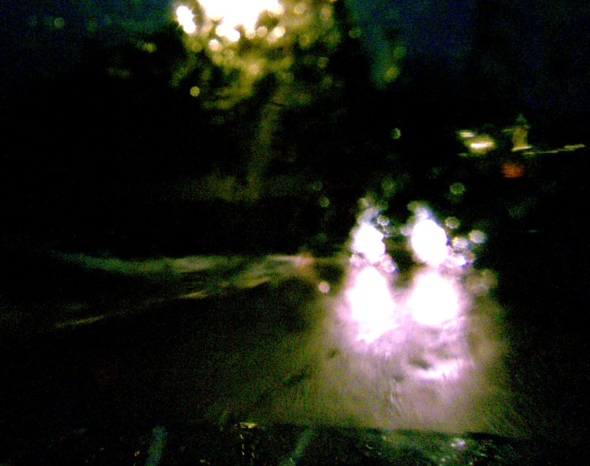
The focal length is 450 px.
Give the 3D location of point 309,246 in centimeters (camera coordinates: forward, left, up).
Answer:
(1494, -35, -42)

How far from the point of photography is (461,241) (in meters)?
12.4

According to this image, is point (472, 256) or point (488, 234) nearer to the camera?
point (472, 256)

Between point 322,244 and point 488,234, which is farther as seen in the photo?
point 488,234

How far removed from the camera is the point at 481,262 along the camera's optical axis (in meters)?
12.7

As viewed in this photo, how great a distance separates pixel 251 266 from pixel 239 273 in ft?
2.79

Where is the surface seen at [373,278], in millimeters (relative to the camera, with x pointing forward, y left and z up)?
(9937, -1455, -886)

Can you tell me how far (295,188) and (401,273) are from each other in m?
4.54

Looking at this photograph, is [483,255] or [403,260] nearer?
[403,260]

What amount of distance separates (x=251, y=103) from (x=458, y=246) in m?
5.91

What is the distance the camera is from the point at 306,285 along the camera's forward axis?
354 inches

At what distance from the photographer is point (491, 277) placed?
34.5 feet

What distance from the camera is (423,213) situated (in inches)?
475

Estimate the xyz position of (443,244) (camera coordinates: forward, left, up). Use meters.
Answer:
(11.83, -3.21, -0.21)

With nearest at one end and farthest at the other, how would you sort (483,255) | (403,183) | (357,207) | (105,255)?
(105,255)
(483,255)
(357,207)
(403,183)

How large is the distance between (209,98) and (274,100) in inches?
108

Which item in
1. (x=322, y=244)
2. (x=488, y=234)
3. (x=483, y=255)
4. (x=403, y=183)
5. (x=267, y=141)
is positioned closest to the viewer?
(x=267, y=141)

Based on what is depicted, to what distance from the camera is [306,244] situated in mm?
15111

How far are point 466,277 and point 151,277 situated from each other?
6.47 m

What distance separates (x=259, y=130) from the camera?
12542 mm

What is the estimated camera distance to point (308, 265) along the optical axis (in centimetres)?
1041

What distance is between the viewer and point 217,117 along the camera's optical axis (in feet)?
43.0

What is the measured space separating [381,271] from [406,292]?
1122 mm
